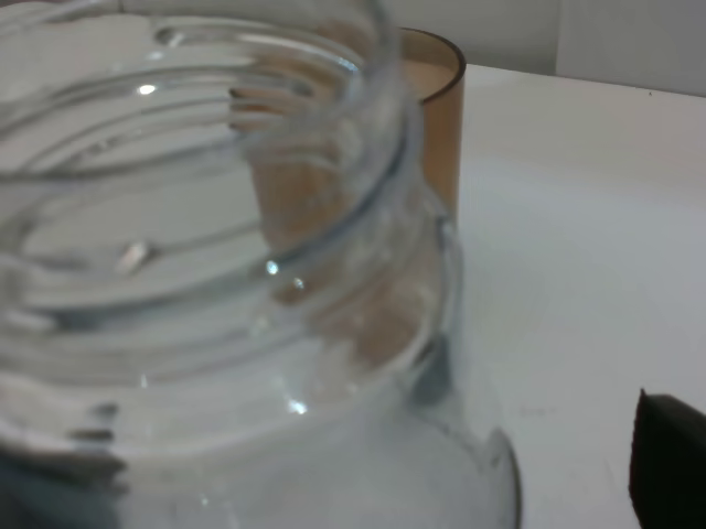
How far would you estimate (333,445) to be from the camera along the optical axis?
0.219m

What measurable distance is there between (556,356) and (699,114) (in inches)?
7.98

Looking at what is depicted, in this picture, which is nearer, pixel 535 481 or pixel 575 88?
pixel 535 481

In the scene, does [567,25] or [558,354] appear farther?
[567,25]

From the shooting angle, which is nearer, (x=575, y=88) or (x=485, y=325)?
(x=485, y=325)

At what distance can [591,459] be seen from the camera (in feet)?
0.658

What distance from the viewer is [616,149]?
34.1 centimetres

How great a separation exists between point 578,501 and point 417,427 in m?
0.054

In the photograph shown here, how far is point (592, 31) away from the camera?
0.403m

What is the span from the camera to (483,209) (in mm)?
315

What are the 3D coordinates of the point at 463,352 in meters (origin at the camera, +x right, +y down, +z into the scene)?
(0.042, 0.031, 0.245)

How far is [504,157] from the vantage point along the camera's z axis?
34.9 cm

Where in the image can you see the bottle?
[220,276]

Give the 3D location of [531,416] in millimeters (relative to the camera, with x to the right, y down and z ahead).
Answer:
(58, 47, 216)

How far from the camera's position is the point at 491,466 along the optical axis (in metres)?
0.206

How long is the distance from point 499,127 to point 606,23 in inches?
3.73

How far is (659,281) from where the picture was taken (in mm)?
259

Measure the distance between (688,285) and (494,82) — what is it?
213mm
